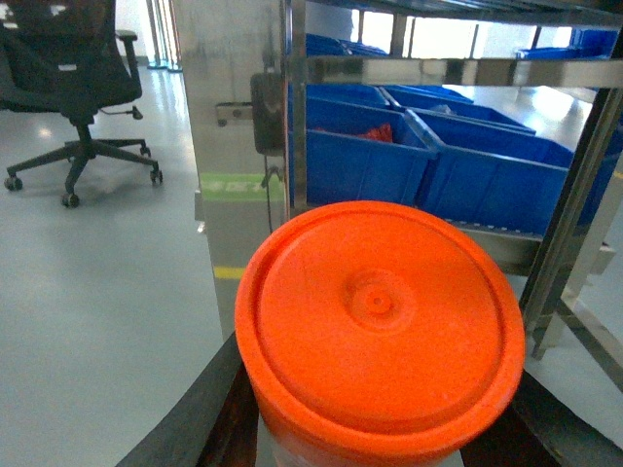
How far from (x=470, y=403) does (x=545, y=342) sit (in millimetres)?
1007

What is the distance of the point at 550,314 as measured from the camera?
0.87 metres

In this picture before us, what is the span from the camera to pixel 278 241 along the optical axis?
7.2cm

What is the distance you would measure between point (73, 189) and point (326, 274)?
6.030ft

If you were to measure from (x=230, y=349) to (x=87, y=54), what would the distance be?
1785 mm

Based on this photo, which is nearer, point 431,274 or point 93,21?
point 431,274

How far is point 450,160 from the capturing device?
33.23 inches

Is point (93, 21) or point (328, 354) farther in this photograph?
point (93, 21)

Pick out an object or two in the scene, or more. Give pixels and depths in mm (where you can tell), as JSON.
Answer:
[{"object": "black office chair", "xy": [68, 88], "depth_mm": 1439}, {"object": "green-and-yellow marking", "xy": [235, 186]}, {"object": "orange round lid", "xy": [380, 322], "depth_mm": 66}]

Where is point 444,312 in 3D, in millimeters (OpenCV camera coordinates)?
(21, 12, 66)

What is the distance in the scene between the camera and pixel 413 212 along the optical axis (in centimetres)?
7.3

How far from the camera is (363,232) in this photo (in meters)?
0.07

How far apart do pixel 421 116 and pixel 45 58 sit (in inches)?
53.40

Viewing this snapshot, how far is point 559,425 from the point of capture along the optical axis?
0.201 feet

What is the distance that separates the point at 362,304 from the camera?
0.219 ft

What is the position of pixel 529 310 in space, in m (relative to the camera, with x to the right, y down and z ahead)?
(0.507, 0.166, 0.939)

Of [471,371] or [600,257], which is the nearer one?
[471,371]

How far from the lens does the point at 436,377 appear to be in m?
0.06
